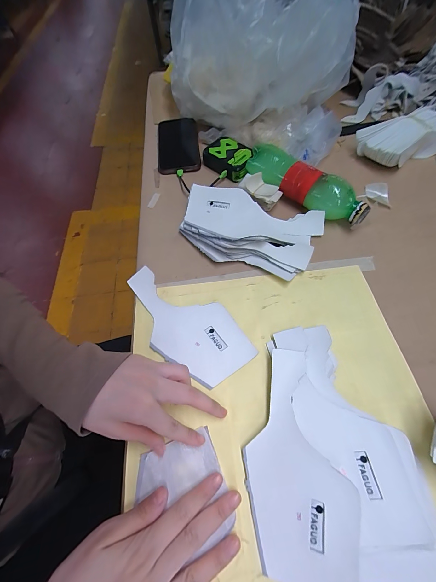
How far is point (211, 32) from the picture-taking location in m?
0.420

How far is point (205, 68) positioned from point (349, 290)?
469mm

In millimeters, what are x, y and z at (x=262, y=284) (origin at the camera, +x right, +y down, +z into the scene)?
(63, -9, 348)

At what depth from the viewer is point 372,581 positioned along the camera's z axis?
19.7 centimetres

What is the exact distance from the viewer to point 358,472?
0.738 feet

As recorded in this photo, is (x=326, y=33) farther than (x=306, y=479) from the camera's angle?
Yes

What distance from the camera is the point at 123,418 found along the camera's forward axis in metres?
0.218

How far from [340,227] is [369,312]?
14.4 centimetres

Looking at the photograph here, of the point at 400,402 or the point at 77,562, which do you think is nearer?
the point at 77,562

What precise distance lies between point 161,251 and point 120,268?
95.3 cm

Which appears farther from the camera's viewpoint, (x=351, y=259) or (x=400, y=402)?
(x=351, y=259)

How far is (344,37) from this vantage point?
0.353m

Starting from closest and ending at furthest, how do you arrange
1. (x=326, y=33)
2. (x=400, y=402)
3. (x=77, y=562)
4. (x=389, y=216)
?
1. (x=77, y=562)
2. (x=400, y=402)
3. (x=326, y=33)
4. (x=389, y=216)

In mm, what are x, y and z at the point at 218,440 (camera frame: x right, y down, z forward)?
(1, 156, 260)

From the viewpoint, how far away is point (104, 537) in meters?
0.202

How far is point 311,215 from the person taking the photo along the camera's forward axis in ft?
1.223

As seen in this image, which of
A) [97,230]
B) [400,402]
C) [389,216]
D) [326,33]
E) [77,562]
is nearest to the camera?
[77,562]

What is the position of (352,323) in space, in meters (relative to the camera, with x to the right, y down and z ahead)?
(0.168, 0.041, 0.312)

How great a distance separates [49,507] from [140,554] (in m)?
0.179

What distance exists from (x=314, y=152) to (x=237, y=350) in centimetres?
36.6

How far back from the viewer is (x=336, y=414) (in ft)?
0.818

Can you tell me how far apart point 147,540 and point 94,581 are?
1.59 inches

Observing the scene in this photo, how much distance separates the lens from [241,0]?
335 millimetres
